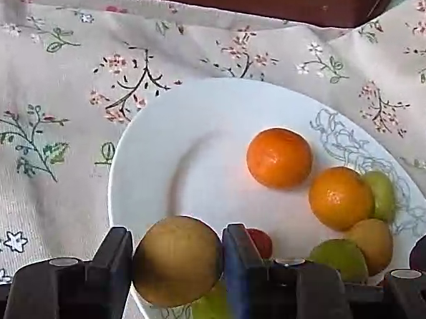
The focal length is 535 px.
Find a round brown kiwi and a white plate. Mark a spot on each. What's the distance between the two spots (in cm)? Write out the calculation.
Round brown kiwi: at (178, 261), depth ≈ 14.4 cm
White plate: at (180, 146), depth ≈ 26.4 cm
Offset across the image ≈ 2.4 cm
Depth offset = 26.4 − 14.4 = 12.0 cm
Distance = √(offset across the image² + depth offset²) = √(2.4² + 12.0²) = 12.2 cm
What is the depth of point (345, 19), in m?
0.406
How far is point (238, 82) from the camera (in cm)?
30.9
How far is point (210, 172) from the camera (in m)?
0.264
